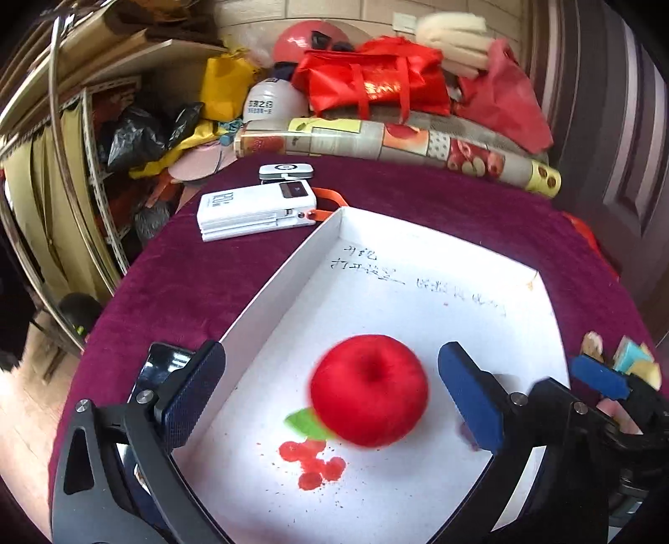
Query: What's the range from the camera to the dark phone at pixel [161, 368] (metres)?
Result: The depth is 0.160m.
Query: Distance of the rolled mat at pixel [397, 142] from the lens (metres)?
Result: Roughly 0.508m.
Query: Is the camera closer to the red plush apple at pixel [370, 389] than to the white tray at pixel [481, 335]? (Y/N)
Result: Y
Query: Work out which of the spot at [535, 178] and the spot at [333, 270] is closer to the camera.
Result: Pretty sure it's the spot at [333, 270].
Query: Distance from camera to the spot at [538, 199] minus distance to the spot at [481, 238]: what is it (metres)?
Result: 0.174m behind.
